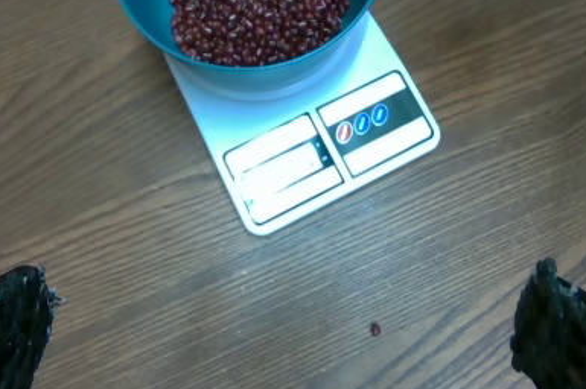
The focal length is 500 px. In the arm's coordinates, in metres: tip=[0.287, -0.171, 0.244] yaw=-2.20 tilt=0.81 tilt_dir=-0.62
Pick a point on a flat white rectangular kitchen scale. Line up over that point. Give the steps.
Flat white rectangular kitchen scale: at (328, 143)
Where the gripper would land: (292, 302)
Offset right in the image: about 0.025 m
Offset up in the image: about 0.106 m
Image right, in the arm's axes = (cos(yaw), sin(yaw)) = (cos(-2.20), sin(-2.20)) = (-0.589, -0.808)
Image up, in the arm's axes = (-sin(yaw), cos(yaw)) = (0.808, -0.589)
Move = offset right * image right + offset up * image up = 0.025 * (-0.589, -0.808) + 0.106 * (0.808, -0.589) = (0.071, -0.083) m
New position = tip + move = (0.287, -0.171) + (0.071, -0.083) = (0.358, -0.254) m
Length of the move = sqrt(0.071^2 + (-0.083)^2) = 0.109 m
Already lined up (within 0.02 m)? 0.109 >= 0.02, so no
